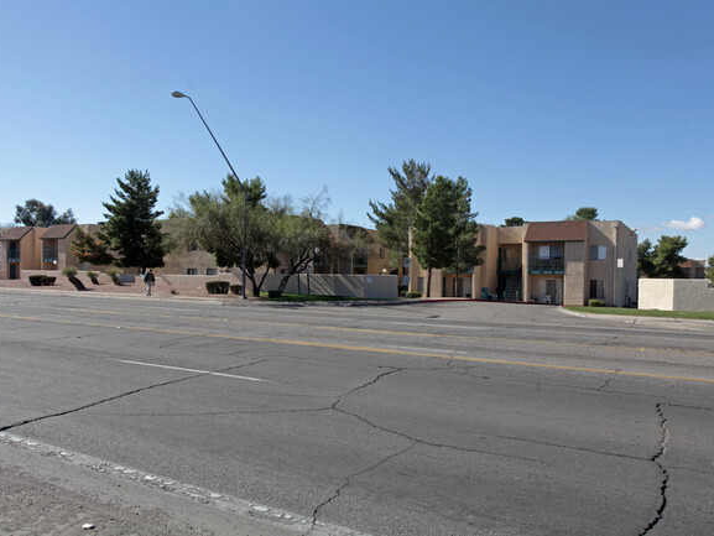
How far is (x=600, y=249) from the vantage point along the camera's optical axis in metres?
43.5

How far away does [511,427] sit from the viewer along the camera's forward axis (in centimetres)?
599

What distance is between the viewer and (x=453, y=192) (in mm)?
46303

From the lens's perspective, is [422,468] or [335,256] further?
[335,256]

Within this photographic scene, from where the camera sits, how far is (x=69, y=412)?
6548 mm

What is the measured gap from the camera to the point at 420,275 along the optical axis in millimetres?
49819

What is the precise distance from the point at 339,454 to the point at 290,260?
95.0 feet

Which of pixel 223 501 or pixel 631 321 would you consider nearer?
pixel 223 501

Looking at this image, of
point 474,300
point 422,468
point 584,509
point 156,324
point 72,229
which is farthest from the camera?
point 72,229

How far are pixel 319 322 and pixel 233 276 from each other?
2254 cm

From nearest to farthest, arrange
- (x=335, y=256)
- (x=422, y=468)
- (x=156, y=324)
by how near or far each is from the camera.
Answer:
(x=422, y=468)
(x=156, y=324)
(x=335, y=256)

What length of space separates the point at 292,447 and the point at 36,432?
2.97 metres

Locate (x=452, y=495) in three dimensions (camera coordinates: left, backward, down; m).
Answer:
(-0.79, -4.27, 1.88)

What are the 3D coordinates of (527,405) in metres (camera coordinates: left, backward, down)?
(-2.30, -6.95, 1.85)

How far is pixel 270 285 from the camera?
3937 cm

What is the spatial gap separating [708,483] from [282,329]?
39.6 feet

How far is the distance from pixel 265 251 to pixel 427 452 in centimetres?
2739

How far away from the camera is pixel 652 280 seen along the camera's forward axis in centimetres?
2885

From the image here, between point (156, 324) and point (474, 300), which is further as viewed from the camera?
point (474, 300)

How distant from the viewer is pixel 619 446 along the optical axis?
540 centimetres

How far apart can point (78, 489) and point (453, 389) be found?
17.0 ft

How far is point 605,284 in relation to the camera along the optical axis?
43188 millimetres

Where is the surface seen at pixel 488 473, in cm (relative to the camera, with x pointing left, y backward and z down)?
(-120, -471, 188)
